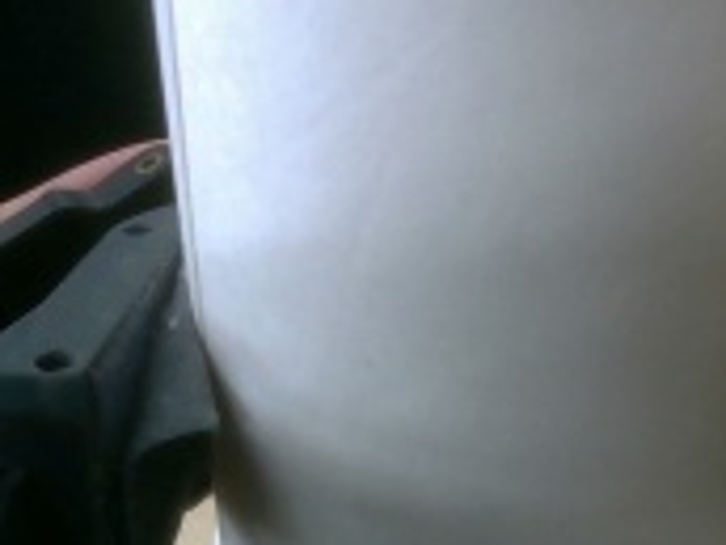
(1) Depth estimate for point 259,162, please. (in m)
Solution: Estimated at 0.063 m.
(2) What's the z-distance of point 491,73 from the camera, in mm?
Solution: That's 53 mm.
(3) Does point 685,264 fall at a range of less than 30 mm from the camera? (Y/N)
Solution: N.
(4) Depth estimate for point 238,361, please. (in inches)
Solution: The depth is 2.9 in.
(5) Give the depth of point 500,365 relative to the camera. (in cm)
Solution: Roughly 6.3 cm from the viewpoint.
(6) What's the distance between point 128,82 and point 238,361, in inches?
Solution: Somewhere around 56.7 in.
